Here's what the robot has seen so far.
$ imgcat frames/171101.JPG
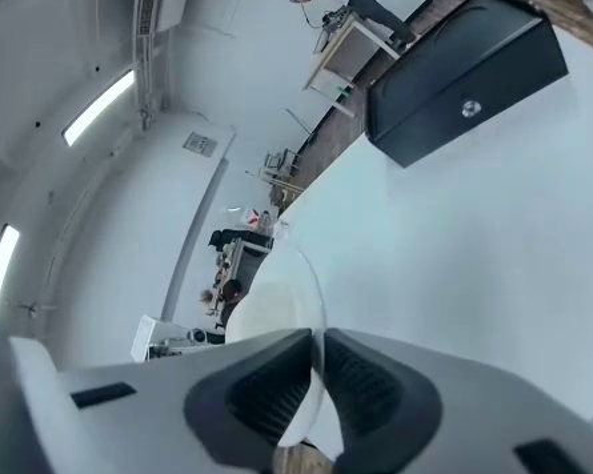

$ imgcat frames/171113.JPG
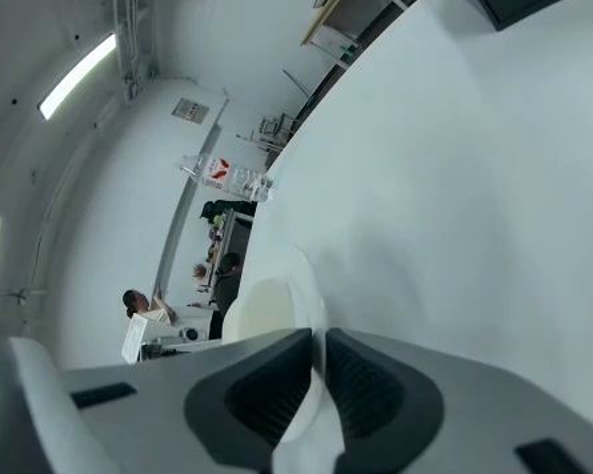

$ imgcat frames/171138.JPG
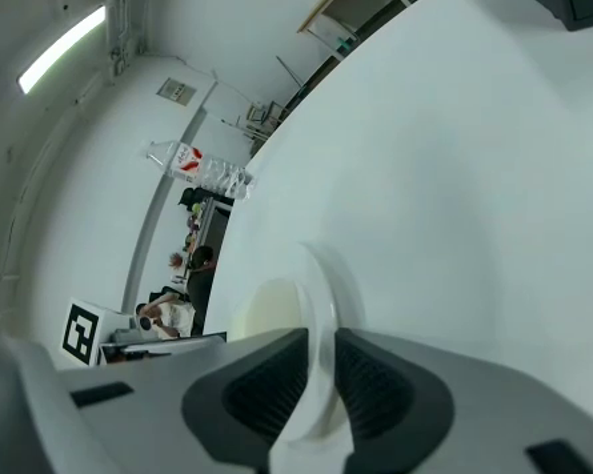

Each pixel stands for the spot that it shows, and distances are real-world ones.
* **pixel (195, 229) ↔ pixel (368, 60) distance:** 7.1 ft
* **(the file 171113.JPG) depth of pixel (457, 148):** 0.3 ft
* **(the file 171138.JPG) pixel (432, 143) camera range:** 0.3 ft
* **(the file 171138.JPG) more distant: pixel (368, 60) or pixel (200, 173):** pixel (200, 173)
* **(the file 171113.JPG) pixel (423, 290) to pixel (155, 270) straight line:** 9.1 ft
